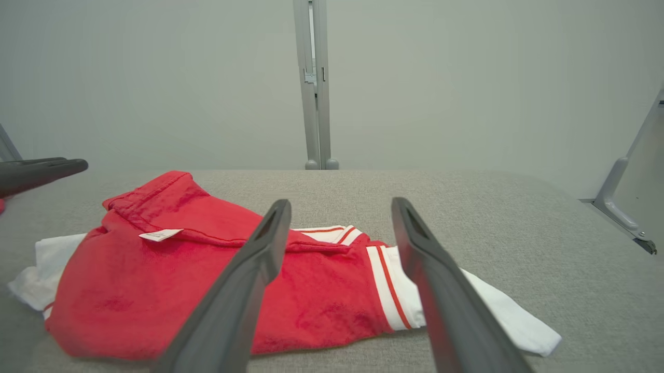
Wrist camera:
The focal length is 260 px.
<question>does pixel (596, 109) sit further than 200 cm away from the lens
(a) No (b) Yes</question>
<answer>a</answer>
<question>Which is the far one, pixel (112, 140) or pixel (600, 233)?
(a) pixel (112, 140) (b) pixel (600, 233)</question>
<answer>a</answer>
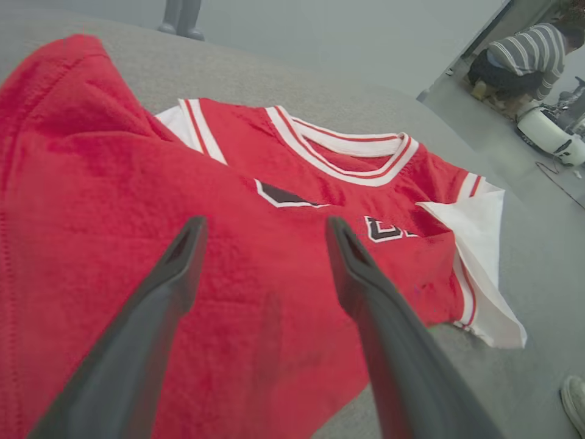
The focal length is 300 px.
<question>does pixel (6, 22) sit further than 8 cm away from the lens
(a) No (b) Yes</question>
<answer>b</answer>
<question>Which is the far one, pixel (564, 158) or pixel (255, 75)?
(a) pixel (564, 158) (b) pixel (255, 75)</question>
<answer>a</answer>
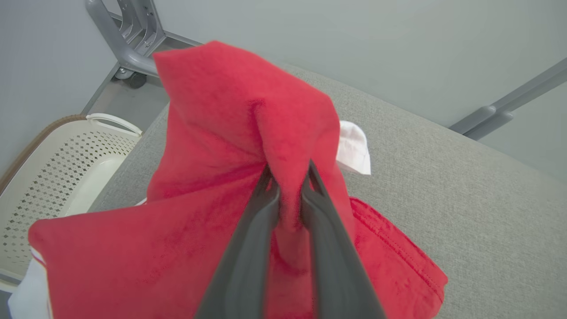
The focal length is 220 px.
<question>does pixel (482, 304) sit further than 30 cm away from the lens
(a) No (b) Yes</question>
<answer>a</answer>
